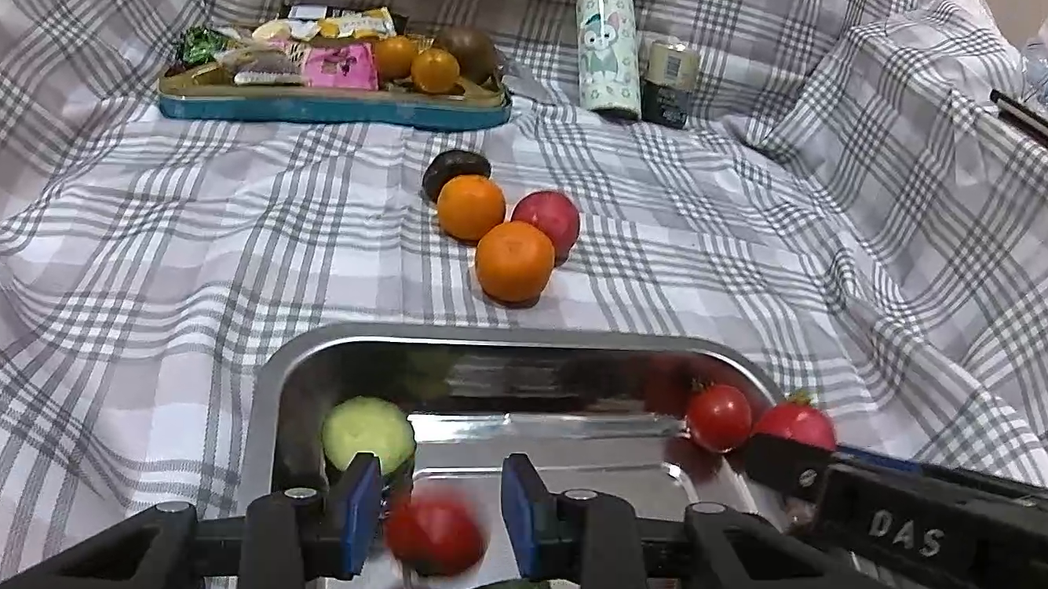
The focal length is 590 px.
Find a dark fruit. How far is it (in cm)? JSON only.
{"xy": [457, 171], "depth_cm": 34.9}
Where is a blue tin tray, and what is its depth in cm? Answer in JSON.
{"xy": [330, 105], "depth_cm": 43.2}
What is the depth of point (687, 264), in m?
0.365
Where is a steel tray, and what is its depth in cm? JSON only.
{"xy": [361, 343], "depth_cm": 25.2}
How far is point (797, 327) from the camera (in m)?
0.327
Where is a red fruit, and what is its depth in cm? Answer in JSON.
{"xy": [546, 216], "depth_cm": 32.2}
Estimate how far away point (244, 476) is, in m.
0.193
